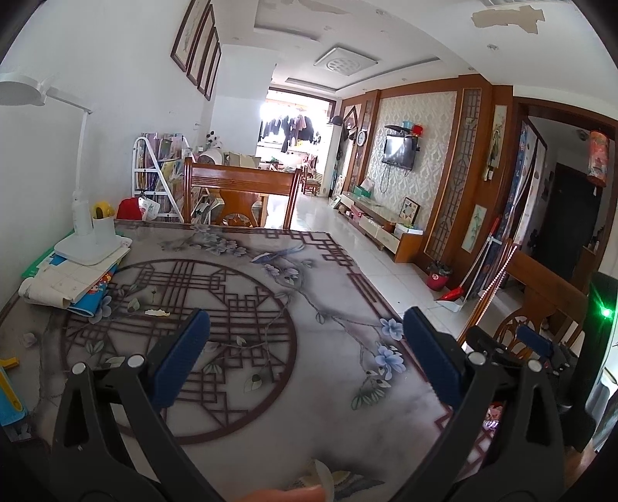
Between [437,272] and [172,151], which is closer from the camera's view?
[172,151]

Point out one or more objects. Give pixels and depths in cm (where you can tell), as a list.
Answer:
- table (270, 433): 20.7 cm
- white desk lamp (83, 216)
- wooden chair (241, 189): 77.0 cm
- white curled scrap (323, 475)
- small pale scrap (157, 312): 33.8 cm
- yellow tape roll (102, 211)

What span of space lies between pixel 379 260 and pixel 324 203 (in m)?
2.368

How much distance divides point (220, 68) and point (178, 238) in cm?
325.9

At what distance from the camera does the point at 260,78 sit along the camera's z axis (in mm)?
2890

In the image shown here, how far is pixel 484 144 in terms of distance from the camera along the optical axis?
173.5 centimetres

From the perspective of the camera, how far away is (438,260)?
7.736 ft

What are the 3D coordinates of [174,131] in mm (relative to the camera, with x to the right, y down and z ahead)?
(-1025, -853, 1486)

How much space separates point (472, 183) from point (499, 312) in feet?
4.606

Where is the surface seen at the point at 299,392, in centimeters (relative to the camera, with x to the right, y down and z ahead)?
(-1.0, 20.0, 27.0)

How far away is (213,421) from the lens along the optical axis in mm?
202

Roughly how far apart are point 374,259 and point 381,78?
2832 mm

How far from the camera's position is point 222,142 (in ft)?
10.771

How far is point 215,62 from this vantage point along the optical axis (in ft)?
7.090

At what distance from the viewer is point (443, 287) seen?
85.94 inches

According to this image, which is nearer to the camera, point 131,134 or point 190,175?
point 190,175

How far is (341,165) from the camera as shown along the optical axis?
4.881 metres

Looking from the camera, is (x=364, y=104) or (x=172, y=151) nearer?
(x=172, y=151)
